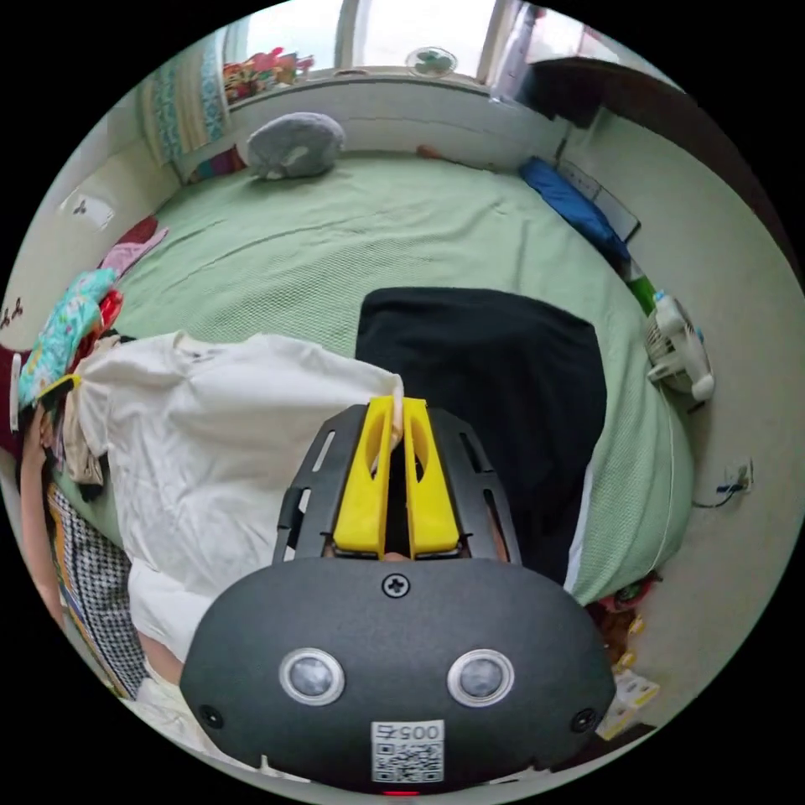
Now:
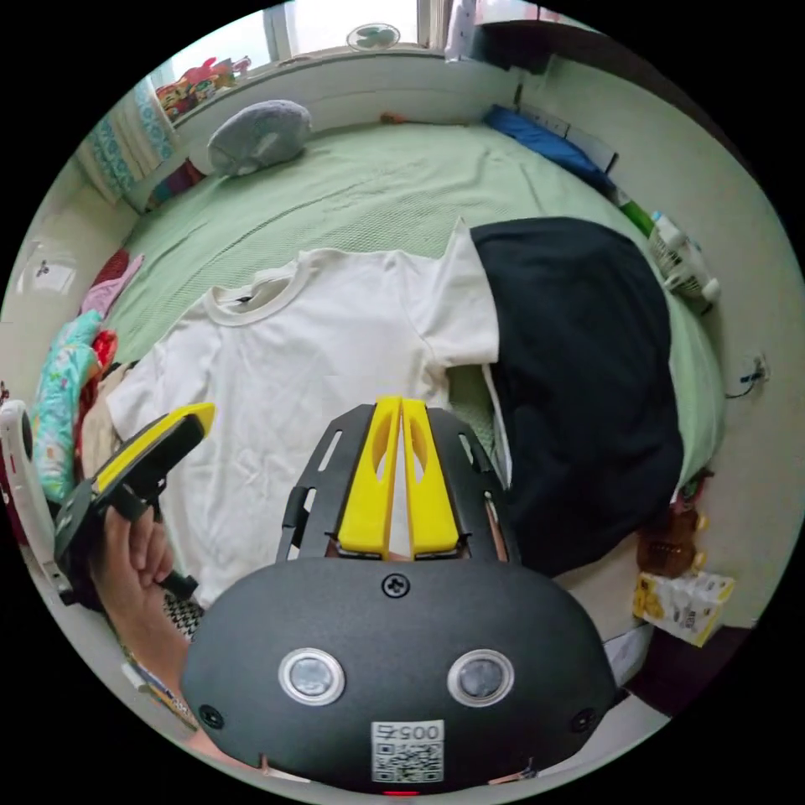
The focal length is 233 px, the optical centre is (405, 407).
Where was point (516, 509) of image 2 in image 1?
hidden
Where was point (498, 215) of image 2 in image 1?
[458, 276]
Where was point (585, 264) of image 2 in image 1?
[476, 352]
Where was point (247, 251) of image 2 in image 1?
[229, 268]
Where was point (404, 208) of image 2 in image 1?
[366, 255]
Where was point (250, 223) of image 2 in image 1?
[244, 238]
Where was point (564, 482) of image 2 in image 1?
hidden
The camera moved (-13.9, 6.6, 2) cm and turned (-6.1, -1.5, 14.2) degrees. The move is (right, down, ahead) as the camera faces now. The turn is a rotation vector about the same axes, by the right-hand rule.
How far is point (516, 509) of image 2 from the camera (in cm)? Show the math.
In image 1: hidden, so can't triangulate
Depth by eye: about 17.7 cm
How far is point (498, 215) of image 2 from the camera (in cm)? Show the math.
In image 1: (458, 276)
Lens distortion: too large to triangulate
Depth by eye: about 34.0 cm
